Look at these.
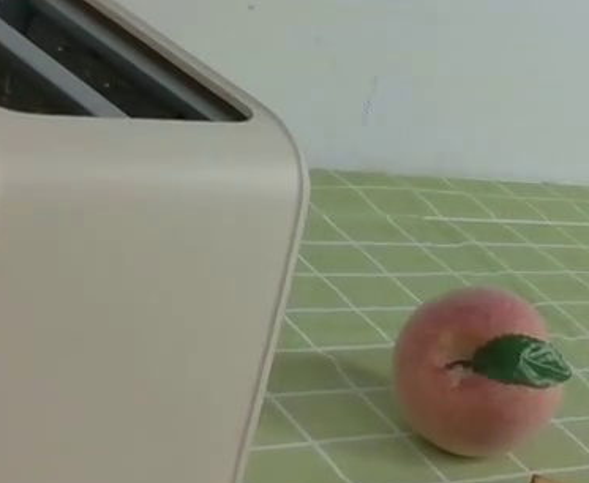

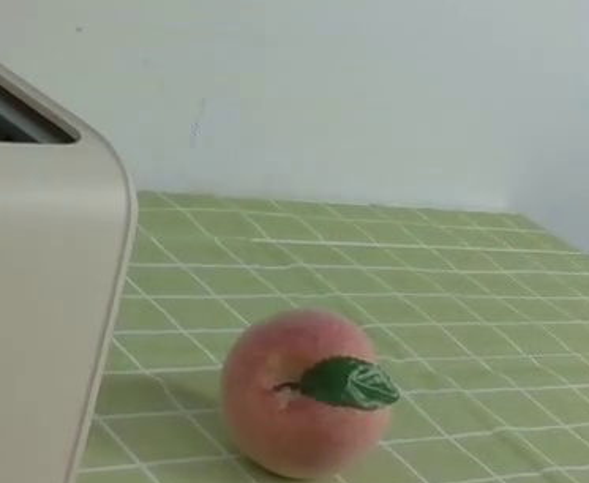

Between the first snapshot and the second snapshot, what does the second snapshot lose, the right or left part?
Left.

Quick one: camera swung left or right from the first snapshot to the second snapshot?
Right.

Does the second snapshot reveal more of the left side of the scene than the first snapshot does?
No.

